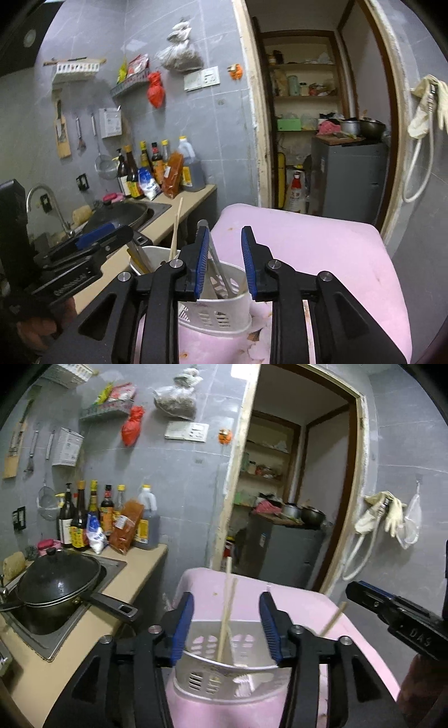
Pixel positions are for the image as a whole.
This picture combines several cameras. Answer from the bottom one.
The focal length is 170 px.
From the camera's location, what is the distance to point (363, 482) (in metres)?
0.687

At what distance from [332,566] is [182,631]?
1.062 m

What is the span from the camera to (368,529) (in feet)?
2.143

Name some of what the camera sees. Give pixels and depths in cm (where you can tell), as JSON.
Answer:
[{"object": "white slotted utensil holder", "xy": [224, 658]}, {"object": "pink flowered cloth", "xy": [308, 610], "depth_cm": 44.3}, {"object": "lidded black wok", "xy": [55, 577]}]

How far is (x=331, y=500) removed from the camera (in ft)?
3.770

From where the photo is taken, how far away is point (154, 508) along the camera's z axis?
0.608 meters

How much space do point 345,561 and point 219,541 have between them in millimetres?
755

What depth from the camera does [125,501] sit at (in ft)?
2.109

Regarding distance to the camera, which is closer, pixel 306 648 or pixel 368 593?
pixel 306 648

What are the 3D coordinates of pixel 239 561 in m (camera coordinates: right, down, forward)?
(0.146, 0.090, 1.763)

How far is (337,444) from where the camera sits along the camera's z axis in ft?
3.307

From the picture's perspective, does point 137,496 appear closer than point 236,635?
No

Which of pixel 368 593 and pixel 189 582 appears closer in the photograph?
pixel 368 593

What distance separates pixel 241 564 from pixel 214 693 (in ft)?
5.015

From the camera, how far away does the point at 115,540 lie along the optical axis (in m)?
0.556

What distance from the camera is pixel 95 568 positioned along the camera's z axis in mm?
384

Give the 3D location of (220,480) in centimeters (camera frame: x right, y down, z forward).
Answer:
(-2.1, -29.6, 66.7)

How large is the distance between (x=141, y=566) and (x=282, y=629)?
0.530 meters
